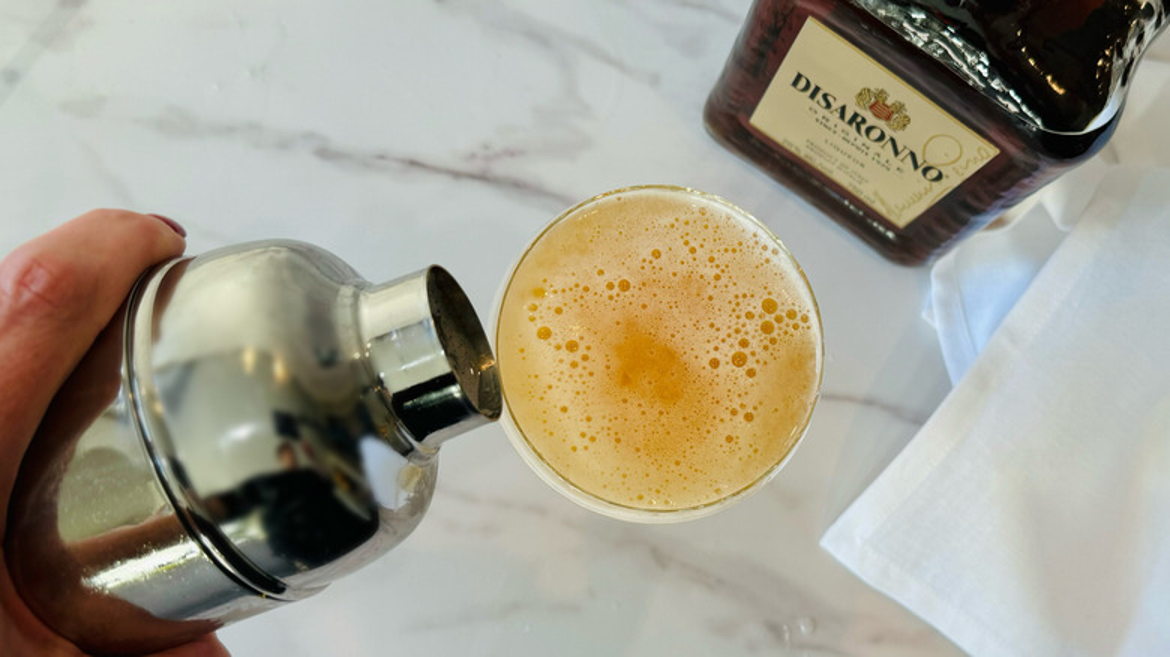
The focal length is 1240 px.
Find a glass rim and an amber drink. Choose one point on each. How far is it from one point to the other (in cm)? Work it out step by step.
Glass rim: at (590, 497), depth ≈ 37.5 cm
Amber drink: at (657, 354), depth ≈ 37.7 cm
Difference in the image plane ≈ 4.8 cm
Depth difference = 37.7 - 37.5 = 0.2 cm
Straight-line distance = √(difference in the image plane² + depth difference²) = √(4.8² + 0.2²) = 4.8 cm
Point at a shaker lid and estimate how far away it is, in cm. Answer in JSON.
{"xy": [429, 356], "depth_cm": 28.6}
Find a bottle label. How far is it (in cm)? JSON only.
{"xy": [867, 126], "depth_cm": 37.3}
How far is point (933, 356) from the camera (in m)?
0.437
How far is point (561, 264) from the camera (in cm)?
38.5
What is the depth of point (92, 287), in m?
0.325
